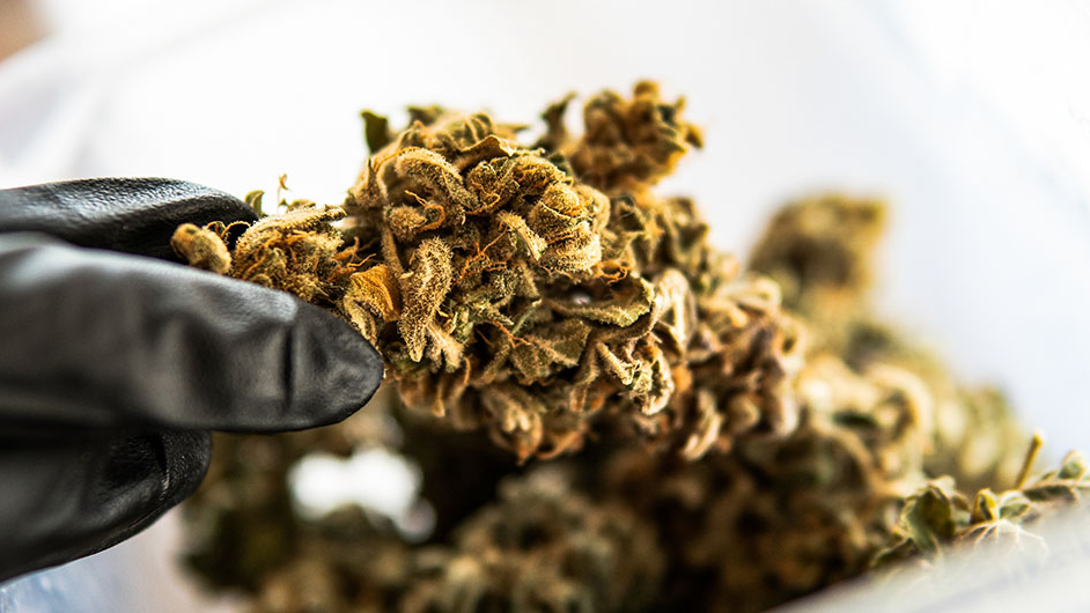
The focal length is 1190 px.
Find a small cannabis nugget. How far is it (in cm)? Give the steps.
Pixel: (534, 283)
Edge pixels: (184, 228), (795, 355)
Size in pixels = sqrt((795 - 184)^2 + (355 - 228)^2) = 624 px
Physical size: about 7.3 cm
Depth = focal length * physical size / size in pixels = 1190 * 7.3 / 624 = 13.9 cm
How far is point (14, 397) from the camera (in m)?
0.117
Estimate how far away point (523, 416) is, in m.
0.145
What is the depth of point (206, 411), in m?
0.123
